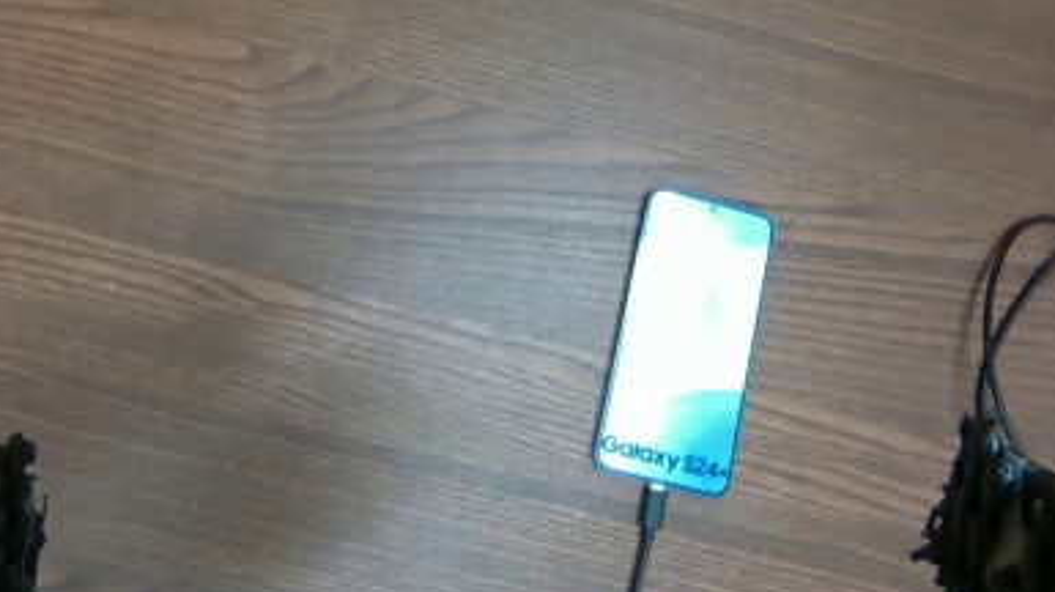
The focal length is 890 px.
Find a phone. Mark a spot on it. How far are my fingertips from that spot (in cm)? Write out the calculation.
Where the fingertips would meet: at (454, 497), depth ≈ 9.5 cm
Phone: at (686, 341), depth ≈ 48.9 cm
Forward = object depth − fingertip depth = 48.9 − 9.5 = 39.4 cm
Right of the fingertips ≈ 12.3 cm
Down from the fingertips ≈ 5.3 cm
Distance = √(forward² + right² + down²) = √(39.4² + 12.3² + 5.3²) = 41.6 cm
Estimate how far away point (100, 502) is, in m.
0.442
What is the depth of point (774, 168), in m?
0.524
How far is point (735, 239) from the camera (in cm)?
50.3
